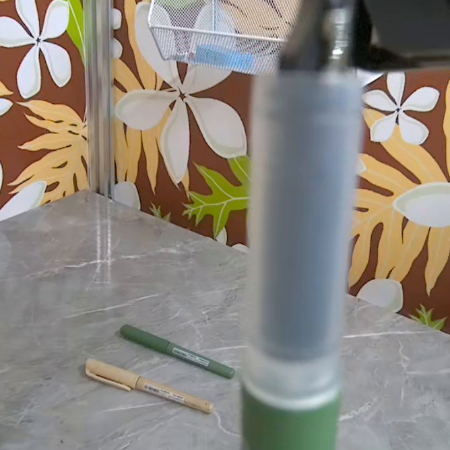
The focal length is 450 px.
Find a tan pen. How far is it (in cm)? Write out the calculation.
Location: (101, 372)
Endpoints: (85, 366), (213, 409)
Apparent size = sqrt((213 - 85)^2 + (409 - 366)^2) = 135 px
Real size: about 13.6 cm
Distance from the camera = focal length * real size / apparent size = 450 * 13.6 / 135 = 45.3 cm
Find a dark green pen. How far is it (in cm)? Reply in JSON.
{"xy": [137, 335], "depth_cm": 51.1}
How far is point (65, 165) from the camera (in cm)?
77.1
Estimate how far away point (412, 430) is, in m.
0.476
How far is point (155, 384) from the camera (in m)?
0.457
